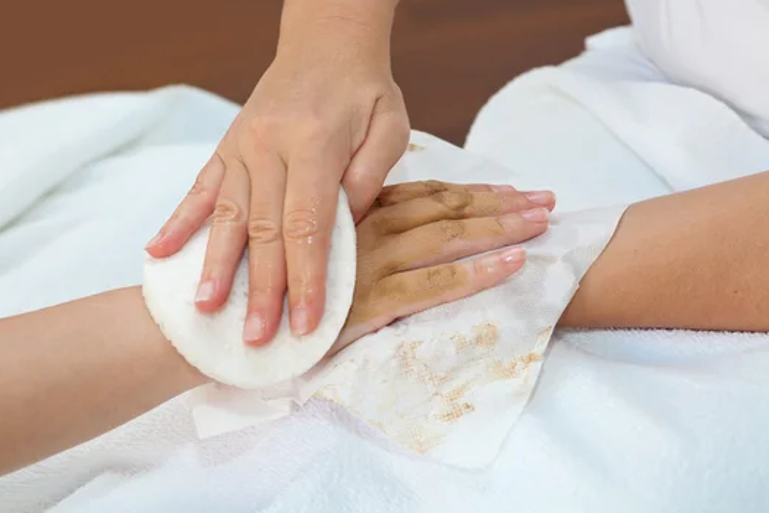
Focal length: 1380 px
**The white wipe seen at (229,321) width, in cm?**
10.0 centimetres

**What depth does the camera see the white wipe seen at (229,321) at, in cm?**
70.9 centimetres

